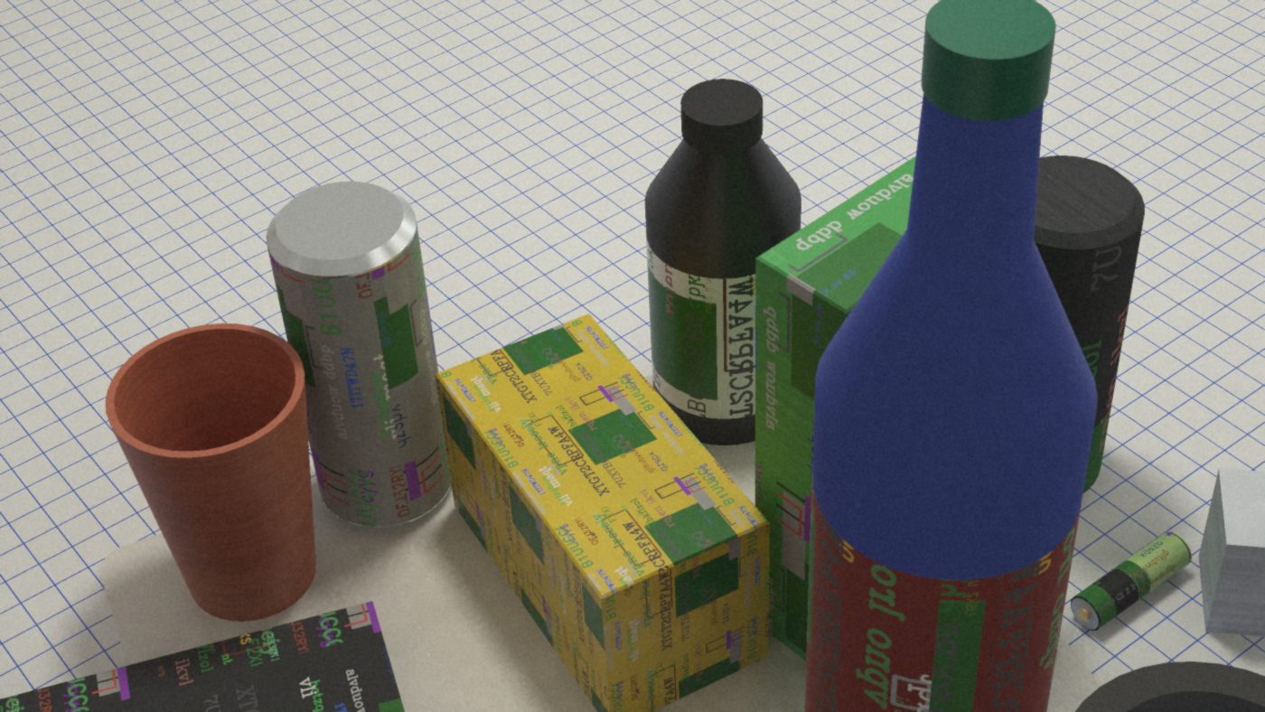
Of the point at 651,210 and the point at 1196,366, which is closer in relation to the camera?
the point at 651,210

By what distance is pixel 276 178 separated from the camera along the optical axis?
924mm

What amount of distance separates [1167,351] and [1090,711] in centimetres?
21.8

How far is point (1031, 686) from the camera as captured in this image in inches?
22.20

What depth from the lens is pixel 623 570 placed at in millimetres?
630

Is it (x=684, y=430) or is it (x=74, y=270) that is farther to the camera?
(x=74, y=270)

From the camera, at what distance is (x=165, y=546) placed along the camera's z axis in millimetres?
745

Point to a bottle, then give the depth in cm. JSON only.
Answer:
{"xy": [953, 410], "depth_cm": 48.8}

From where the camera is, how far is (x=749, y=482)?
2.487 feet

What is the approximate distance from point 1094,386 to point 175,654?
347 mm

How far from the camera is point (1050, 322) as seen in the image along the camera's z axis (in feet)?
1.611

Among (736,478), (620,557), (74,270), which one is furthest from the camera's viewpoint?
(74,270)

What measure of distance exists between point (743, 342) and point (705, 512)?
0.355 ft

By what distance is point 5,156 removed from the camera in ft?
3.106

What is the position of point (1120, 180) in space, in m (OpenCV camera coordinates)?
(0.172, -0.062, 0.675)

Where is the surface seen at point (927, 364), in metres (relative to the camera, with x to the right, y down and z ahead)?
(0.075, 0.002, 0.487)

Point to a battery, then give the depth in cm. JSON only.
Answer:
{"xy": [1130, 581], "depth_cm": 69.5}

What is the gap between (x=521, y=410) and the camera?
689 millimetres

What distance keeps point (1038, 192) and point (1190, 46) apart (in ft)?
1.152
